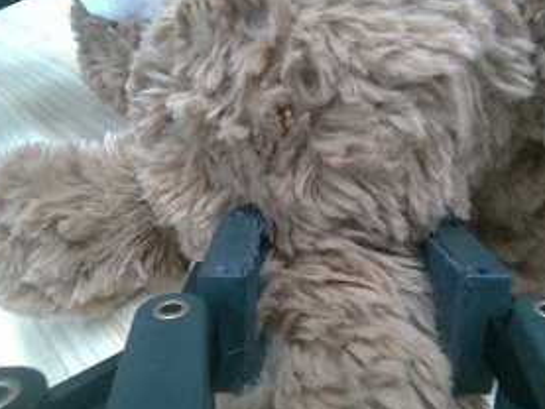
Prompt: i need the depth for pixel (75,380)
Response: 64 millimetres.

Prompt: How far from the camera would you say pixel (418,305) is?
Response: 78 millimetres.

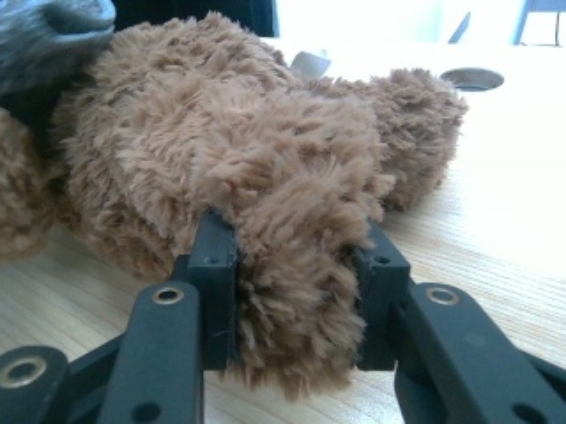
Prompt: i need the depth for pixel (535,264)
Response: 189 millimetres.

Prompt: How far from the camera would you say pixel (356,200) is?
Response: 86 millimetres.

